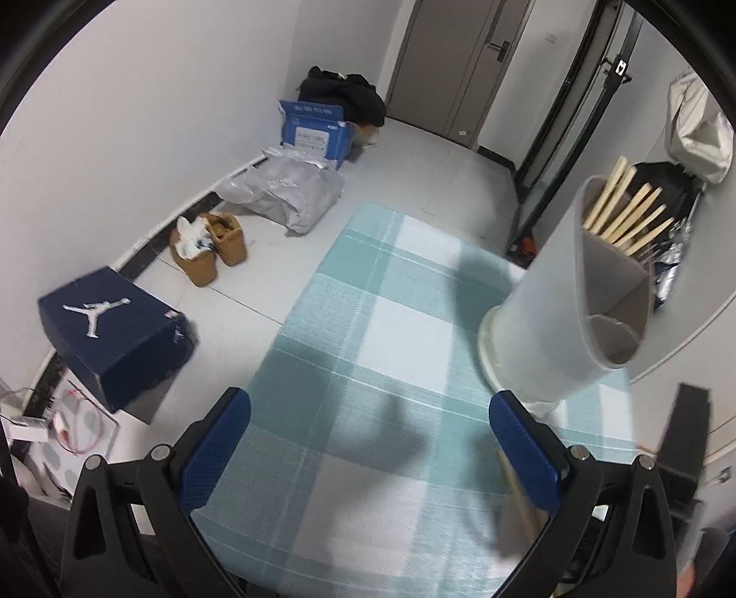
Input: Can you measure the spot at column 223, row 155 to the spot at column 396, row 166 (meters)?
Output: 0.931
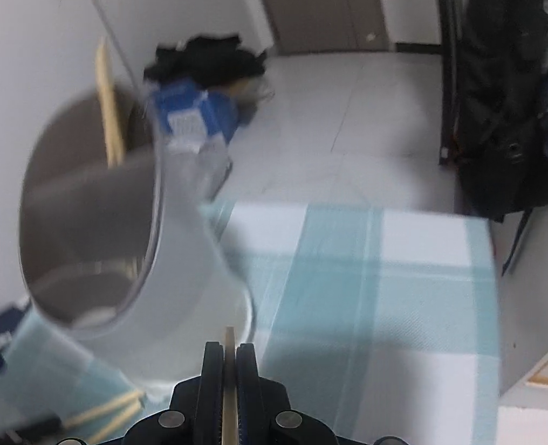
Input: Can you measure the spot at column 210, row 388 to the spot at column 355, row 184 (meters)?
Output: 0.983
